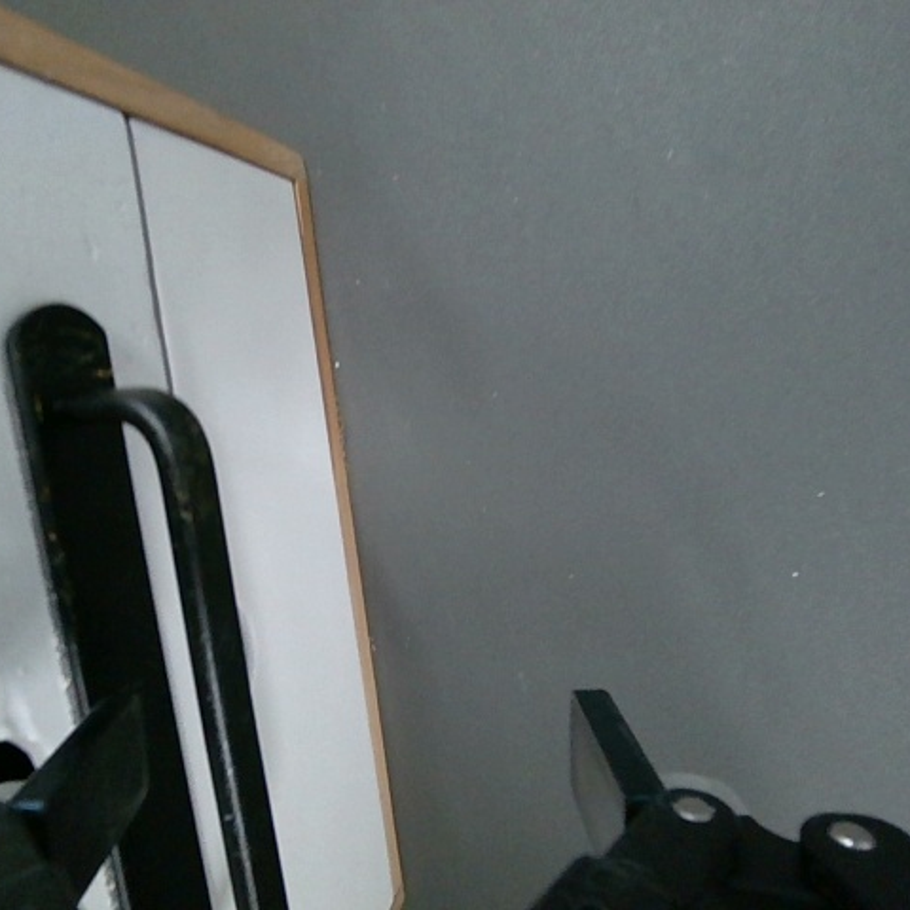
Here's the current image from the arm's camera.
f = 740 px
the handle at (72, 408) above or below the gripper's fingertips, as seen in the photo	above
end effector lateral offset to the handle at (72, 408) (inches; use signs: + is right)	-2.5
